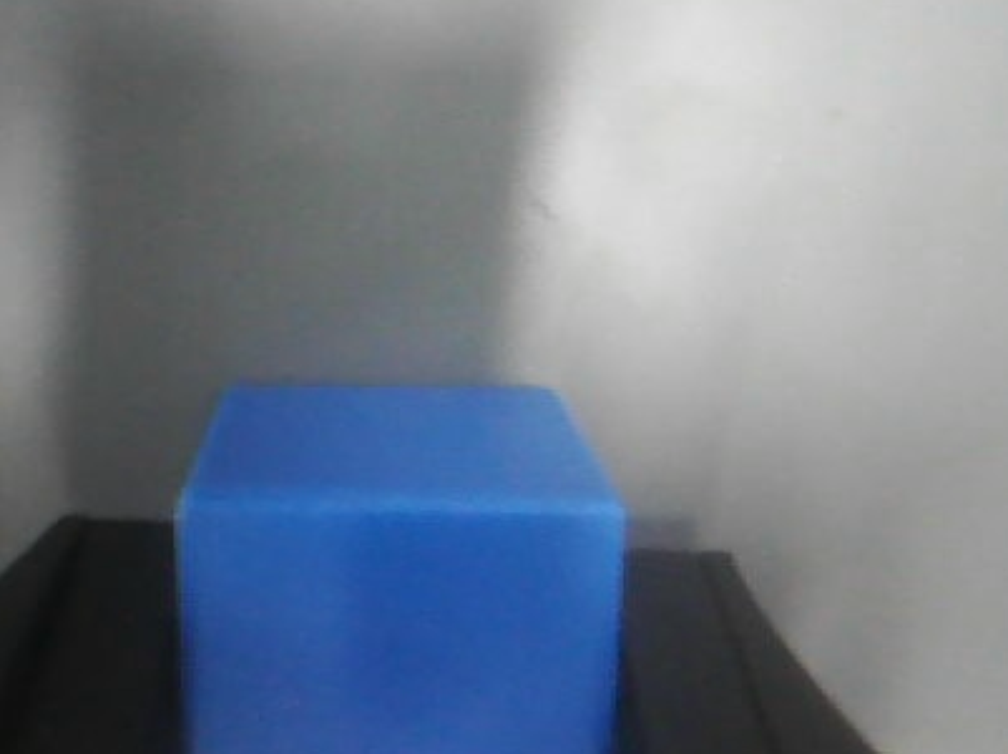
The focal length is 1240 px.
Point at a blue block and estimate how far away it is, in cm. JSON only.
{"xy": [403, 551], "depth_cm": 9.5}
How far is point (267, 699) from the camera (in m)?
0.10
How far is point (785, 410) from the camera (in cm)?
13.2
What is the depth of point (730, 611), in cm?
10.9
